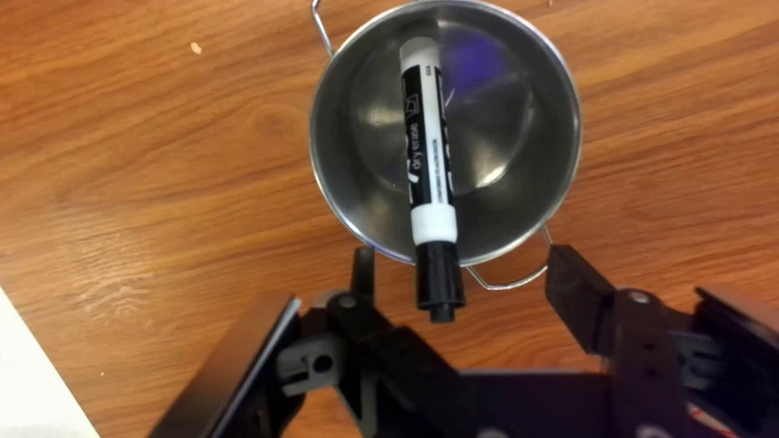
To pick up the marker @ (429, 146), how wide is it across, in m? approximately 0.017 m
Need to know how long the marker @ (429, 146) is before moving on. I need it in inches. approximately 4.8 in
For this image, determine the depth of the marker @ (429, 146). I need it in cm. approximately 18.3 cm
